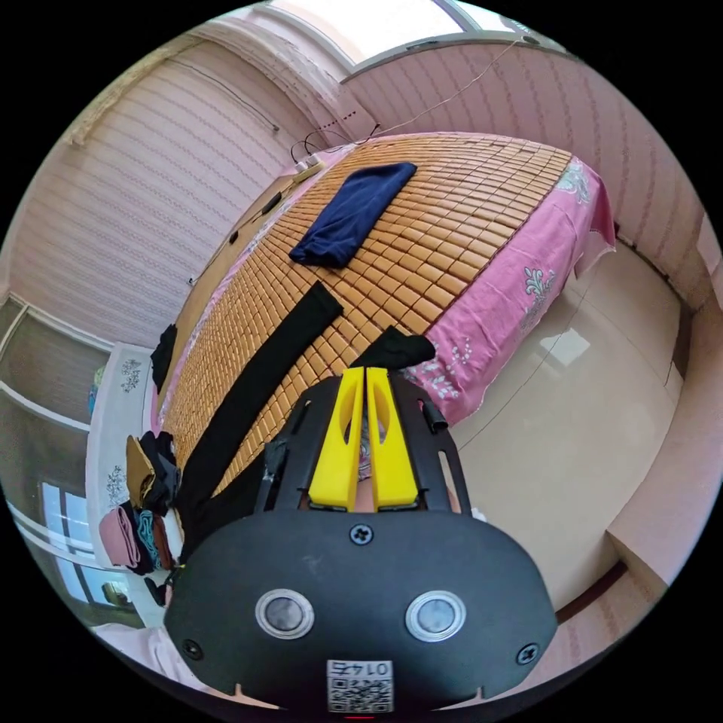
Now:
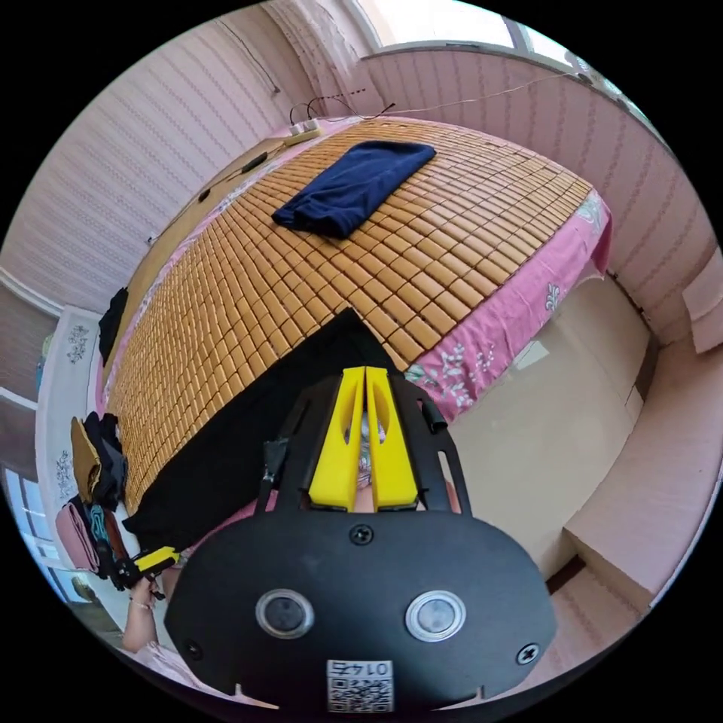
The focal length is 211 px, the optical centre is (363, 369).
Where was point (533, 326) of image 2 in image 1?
[514, 314]
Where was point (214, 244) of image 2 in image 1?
[247, 283]
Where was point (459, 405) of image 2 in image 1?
[443, 397]
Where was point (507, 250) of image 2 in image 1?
[479, 246]
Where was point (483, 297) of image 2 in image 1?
[454, 297]
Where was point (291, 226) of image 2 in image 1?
[304, 262]
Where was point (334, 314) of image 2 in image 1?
[338, 332]
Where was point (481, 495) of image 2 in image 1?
[514, 499]
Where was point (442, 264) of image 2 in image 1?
[419, 275]
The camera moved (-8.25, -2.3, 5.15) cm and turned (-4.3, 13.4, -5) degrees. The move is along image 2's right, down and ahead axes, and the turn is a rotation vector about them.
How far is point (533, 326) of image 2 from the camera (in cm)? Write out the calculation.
Match in image 1: (514, 314)
Lens distortion: too large to triangulate
Depth ≈ 24.7 cm
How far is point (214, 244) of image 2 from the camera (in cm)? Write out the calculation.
Match in image 1: (247, 283)
Lens distortion: too large to triangulate
Depth ≈ 51.1 cm
